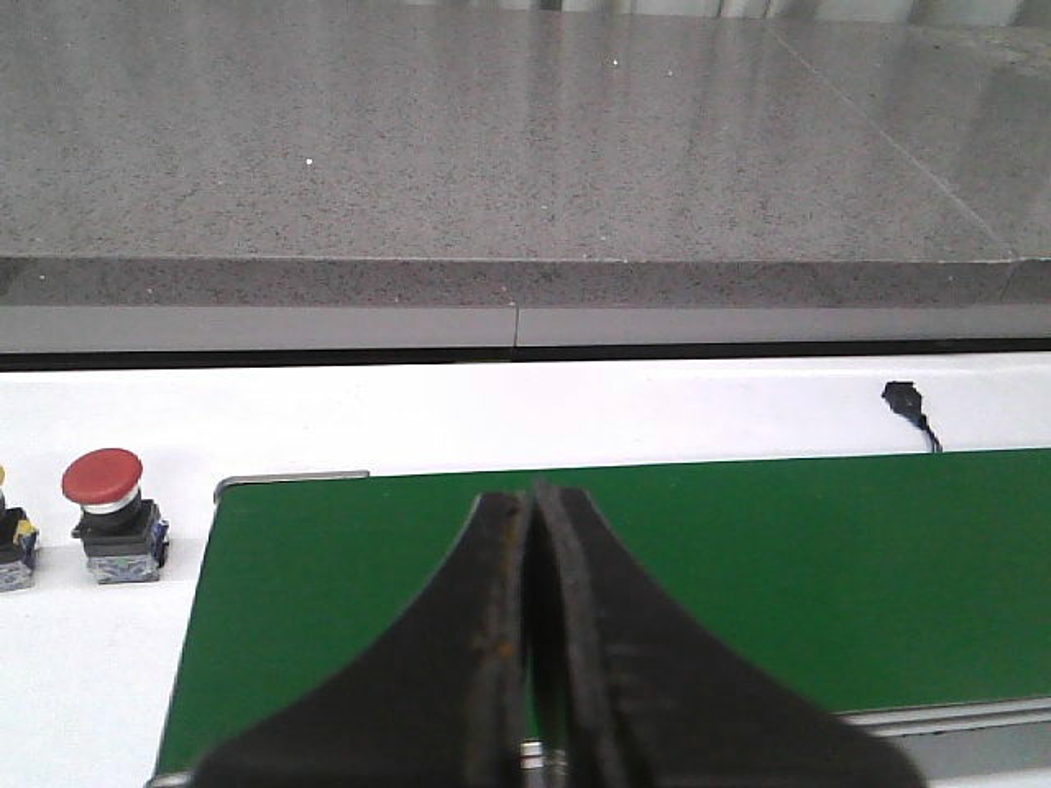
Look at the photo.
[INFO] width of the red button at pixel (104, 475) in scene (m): 0.038
